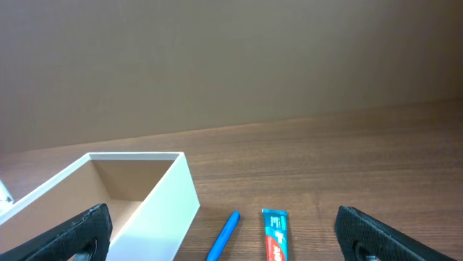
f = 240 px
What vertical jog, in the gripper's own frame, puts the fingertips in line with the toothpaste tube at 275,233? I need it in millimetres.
Down: 164 millimetres
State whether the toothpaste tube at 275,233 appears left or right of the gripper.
Right
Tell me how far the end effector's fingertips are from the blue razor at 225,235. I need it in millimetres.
227 millimetres
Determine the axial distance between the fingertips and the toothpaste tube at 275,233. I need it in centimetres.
13.7 centimetres
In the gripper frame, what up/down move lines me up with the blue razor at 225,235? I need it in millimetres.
Down: 176 millimetres
